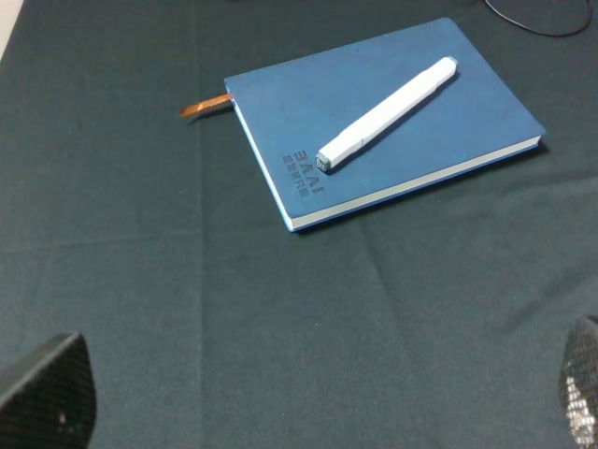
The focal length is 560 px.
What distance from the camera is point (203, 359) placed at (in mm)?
348

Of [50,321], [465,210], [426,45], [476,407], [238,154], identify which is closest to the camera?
[476,407]

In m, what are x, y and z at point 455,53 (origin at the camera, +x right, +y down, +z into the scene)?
(0.126, -0.145, 0.477)

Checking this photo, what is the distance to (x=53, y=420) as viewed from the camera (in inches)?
3.67

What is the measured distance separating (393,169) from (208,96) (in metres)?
0.175

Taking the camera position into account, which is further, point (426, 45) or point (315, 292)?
point (426, 45)

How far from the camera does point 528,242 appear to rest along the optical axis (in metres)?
0.395

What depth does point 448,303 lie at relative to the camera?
0.369 m

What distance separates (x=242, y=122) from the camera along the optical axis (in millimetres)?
440

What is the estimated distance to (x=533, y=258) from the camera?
1.274 feet

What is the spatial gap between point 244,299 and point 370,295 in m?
0.083

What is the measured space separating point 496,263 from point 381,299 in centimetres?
8.4

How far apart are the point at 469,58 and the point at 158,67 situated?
0.266 metres

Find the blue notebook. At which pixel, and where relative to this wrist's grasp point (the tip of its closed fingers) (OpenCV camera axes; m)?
(486,107), offset (0.138, -0.123, 0.318)

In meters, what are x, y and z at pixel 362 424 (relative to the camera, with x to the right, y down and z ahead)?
(0.033, 0.113, 0.327)

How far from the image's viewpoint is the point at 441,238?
15.64 inches

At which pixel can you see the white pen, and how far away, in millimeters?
(386, 113), 424 millimeters

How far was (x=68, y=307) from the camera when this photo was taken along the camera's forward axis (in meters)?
0.369

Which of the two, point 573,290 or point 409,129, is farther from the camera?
point 409,129
